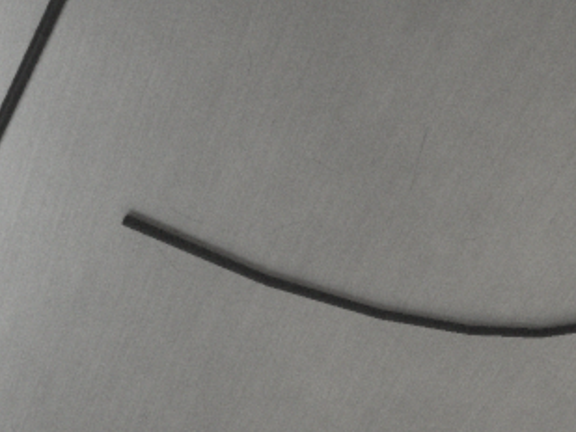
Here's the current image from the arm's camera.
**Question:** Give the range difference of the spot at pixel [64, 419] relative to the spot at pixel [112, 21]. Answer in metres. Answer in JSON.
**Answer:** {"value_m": 0.060}

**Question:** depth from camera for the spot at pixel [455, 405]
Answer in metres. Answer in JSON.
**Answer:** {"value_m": 0.297}

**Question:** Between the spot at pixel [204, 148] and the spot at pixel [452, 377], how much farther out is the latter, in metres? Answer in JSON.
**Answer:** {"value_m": 0.061}

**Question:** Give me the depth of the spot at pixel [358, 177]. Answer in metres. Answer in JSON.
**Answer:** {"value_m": 0.242}

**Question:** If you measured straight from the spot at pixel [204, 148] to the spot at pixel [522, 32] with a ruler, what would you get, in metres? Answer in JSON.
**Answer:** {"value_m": 0.094}

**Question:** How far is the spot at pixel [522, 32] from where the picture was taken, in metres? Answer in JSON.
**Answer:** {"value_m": 0.229}

